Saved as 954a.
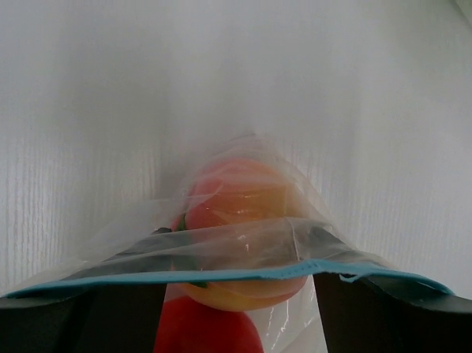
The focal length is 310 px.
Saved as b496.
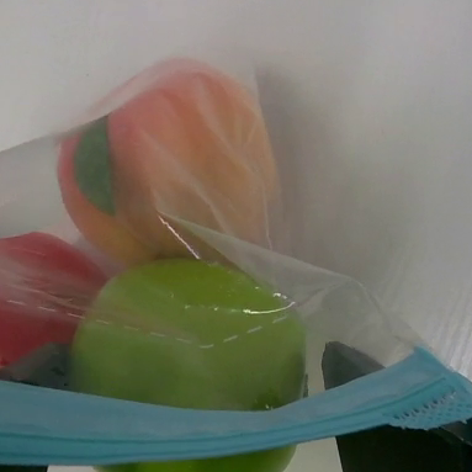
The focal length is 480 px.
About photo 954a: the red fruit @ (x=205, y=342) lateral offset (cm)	left 1.8
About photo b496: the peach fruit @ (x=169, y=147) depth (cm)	16.2
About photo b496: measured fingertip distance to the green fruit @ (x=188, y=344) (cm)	2.4
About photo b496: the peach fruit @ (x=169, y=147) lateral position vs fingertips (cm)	left 0.9
